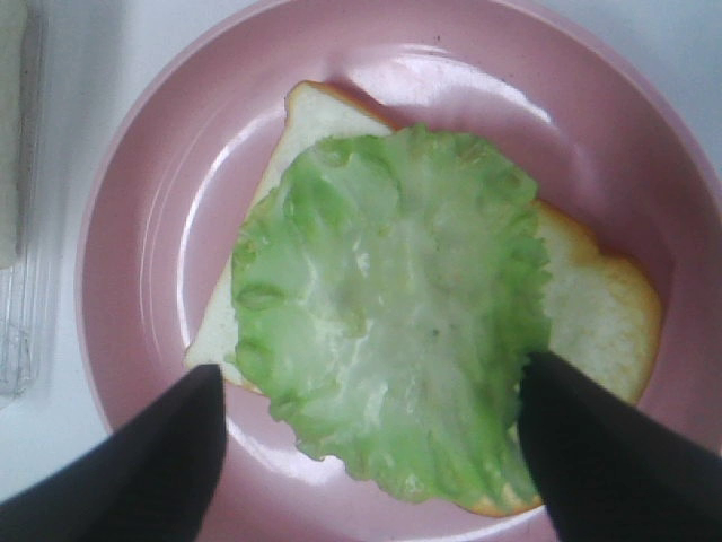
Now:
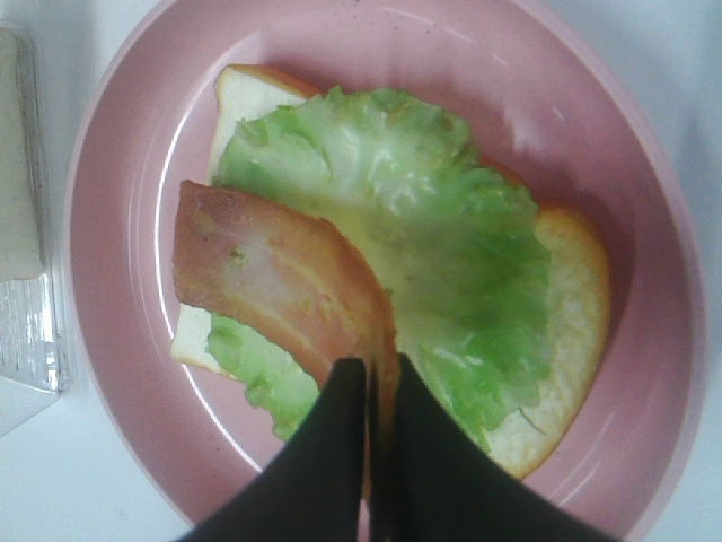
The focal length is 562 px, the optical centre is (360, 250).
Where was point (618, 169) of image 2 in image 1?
[667, 229]
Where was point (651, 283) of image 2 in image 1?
[682, 330]
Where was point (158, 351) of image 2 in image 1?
[158, 359]
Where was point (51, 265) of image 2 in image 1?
[26, 257]
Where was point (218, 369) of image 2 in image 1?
[239, 381]
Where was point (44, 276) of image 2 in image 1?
[16, 266]
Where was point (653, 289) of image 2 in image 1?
[683, 335]
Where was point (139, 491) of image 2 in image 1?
hidden
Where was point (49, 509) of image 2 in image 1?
out of view
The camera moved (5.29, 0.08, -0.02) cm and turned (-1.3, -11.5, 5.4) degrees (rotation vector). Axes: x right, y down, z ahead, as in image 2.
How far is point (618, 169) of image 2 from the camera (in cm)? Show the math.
Same point in image 1: (667, 229)
Lens distortion: small
Without the rotation = (667, 229) rotated by (1.3, 11.5, -5.4) degrees = (830, 173)
Disparity in x = 830 - 618 = 212 px
Pixels from centre = 830 - 360 = 470 px
Depth = (focal length × move right - pixels from centre × move ahead) / disparity = (562 × 5.29 - 470 × (-0.02)) / 212 = (2972.98 - (-9.4)) / 212 = 2982.38 / 212 = 14.1 cm
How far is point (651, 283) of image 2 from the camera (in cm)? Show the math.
Same point in image 1: (682, 330)
Lens distortion: small
Without the rotation = (682, 330) rotated by (1.3, 11.5, -5.4) degrees = (860, 287)
Disparity in x = 860 - 651 = 209 px
Pixels from centre = 860 - 360 = 500 px
Depth = (focal length × move right - pixels from centre × move ahead) / disparity = (562 × 5.29 - 500 × (-0.02)) / 209 = (2972.98 - (-10)) / 209 = 2982.98 / 209 = 14.3 cm
